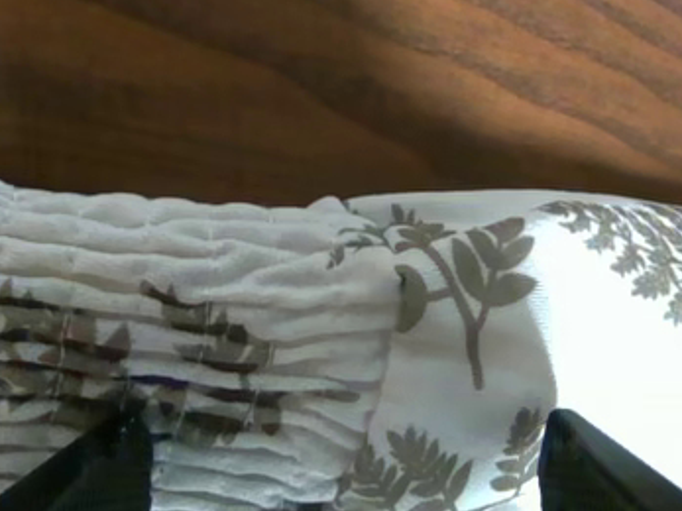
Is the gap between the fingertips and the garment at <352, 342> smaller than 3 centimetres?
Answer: yes
